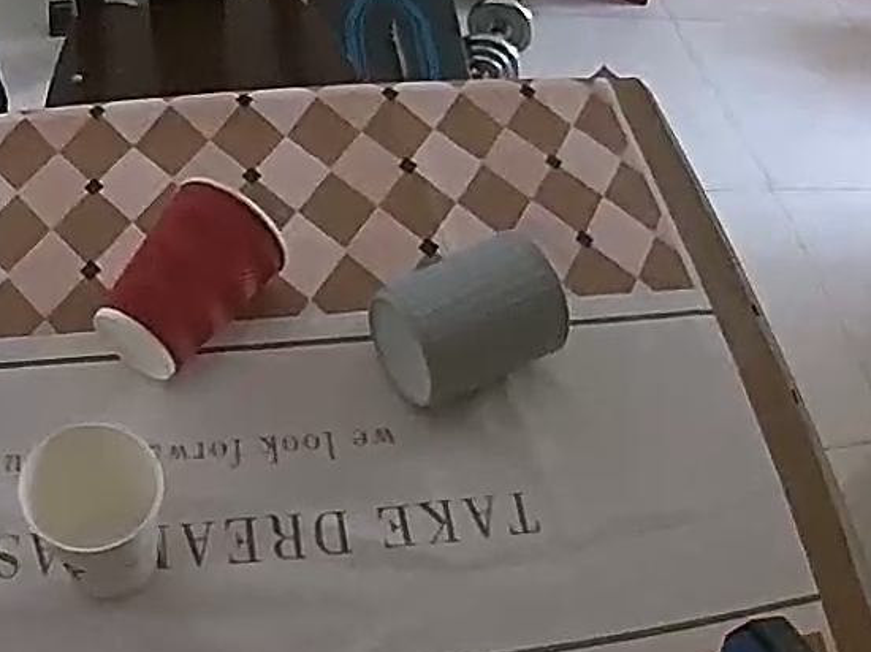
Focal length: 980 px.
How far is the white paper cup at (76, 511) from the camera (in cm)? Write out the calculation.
Physical span ≈ 7.0 cm
Endpoints: (22, 511), (159, 511)
Span in the image = 159 − 22 = 137 px
Distance = focal length × physical span / span in the image = 980 × 7.0 / 137 = 50.1 cm
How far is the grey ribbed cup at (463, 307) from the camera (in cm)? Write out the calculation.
Physical span ≈ 8.1 cm
Endpoints: (440, 260), (499, 379)
Span in the image = √((499 − 440)² + (379 − 260)²) = 133 px
Distance = focal length × physical span / span in the image = 980 × 8.1 / 133 = 59.7 cm
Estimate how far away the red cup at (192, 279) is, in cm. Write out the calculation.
Physical span ≈ 12.7 cm
Endpoints: (132, 365), (249, 199)
Span in the image = √((249 − 132)² + (365 − 199)²) = 203 px
Distance = focal length × physical span / span in the image = 980 × 12.7 / 203 = 61.3 cm
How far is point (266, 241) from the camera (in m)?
0.619
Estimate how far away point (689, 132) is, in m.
1.899
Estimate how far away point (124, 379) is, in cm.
62.8
